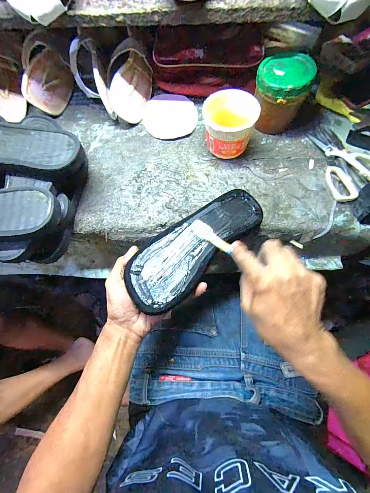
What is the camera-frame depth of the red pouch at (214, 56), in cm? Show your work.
Edges: (152, 60), (264, 57)
True span across the view ≈ 23.3 cm
Span in pixels = √((264 − 152)² + (60 − 57)²) = 112 px
Focal length ≈ 240 px
Depth = focal length × true span ÷ span in pixels = 240 × 23.3 ÷ 112 = 49.9 cm
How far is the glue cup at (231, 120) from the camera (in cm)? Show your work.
Edges: (230, 88), (230, 159)
True span across the view ≈ 12.8 cm
Span in pixels = 159 − 88 = 71 px
Depth = focal length × true span ÷ span in pixels = 240 × 12.8 ÷ 71 = 43.3 cm
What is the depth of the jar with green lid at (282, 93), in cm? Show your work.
Edges: (282, 53), (282, 132)
True span across the view ≈ 14.6 cm
Span in pixels = 132 − 53 = 79 px
Depth = focal length × true span ÷ span in pixels = 240 × 14.6 ÷ 79 = 44.4 cm
